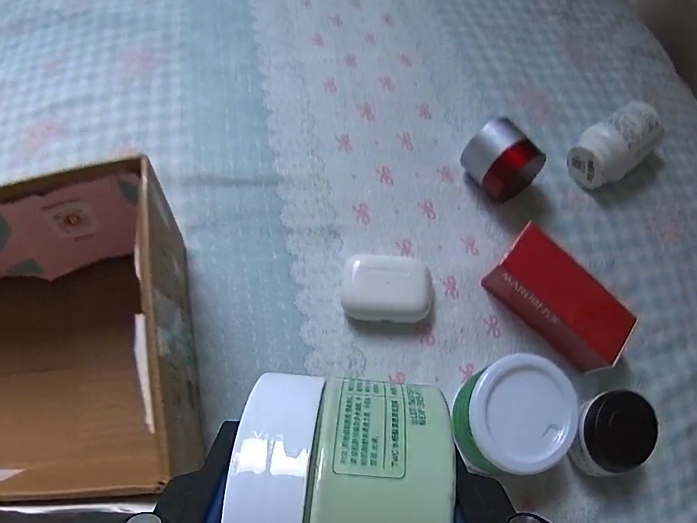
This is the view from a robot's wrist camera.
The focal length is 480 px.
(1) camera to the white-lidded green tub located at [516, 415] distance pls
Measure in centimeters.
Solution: 25 centimeters
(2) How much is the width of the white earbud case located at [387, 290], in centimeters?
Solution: 6 centimeters
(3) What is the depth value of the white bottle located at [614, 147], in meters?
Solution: 0.32 meters
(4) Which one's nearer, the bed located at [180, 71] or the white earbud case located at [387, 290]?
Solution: the white earbud case
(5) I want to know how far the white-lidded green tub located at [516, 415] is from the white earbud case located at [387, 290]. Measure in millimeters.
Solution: 112 millimeters
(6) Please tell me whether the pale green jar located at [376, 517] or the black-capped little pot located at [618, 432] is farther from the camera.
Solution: the black-capped little pot
